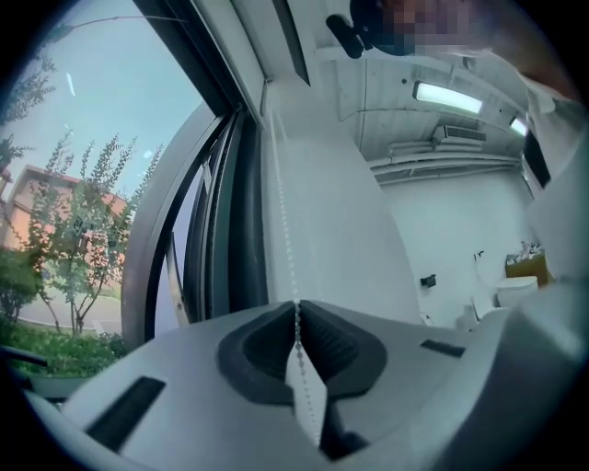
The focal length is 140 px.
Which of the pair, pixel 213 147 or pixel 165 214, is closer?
pixel 165 214

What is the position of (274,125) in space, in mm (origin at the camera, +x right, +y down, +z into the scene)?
(-63, -345, 370)

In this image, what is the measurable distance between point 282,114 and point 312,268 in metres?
0.50

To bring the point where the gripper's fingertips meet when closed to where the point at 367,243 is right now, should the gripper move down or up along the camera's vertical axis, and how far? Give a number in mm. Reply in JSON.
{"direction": "up", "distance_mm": 40}

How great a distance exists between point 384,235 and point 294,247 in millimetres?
145

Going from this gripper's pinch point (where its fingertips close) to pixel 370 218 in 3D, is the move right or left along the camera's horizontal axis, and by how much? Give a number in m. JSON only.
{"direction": "right", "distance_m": 0.115}

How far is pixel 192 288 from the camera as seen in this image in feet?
0.64

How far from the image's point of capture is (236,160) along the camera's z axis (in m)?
0.26

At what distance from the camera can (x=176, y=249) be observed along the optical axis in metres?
0.22

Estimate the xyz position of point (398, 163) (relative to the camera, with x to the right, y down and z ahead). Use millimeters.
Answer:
(1436, -983, 1522)

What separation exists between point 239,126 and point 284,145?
13.8cm

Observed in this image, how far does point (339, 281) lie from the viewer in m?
0.19

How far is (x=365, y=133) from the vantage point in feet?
4.54

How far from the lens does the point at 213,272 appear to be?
15.9cm

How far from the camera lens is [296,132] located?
1.073 feet

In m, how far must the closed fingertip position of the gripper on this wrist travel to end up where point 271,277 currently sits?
0.12

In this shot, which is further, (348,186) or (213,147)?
(213,147)

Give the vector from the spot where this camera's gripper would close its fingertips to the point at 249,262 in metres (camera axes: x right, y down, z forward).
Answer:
(-0.075, -0.011, 0.090)

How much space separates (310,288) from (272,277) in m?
0.06

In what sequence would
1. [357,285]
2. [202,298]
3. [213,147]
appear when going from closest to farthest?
[202,298]
[357,285]
[213,147]

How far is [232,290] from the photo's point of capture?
187mm

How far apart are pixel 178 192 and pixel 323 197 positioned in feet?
0.99

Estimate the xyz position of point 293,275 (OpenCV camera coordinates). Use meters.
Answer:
(-0.002, 0.066, 0.216)

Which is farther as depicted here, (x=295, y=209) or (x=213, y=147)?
(x=213, y=147)

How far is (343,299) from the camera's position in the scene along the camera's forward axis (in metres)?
0.18

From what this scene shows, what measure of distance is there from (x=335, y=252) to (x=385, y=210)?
0.364 feet

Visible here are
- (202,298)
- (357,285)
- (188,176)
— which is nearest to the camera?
(202,298)
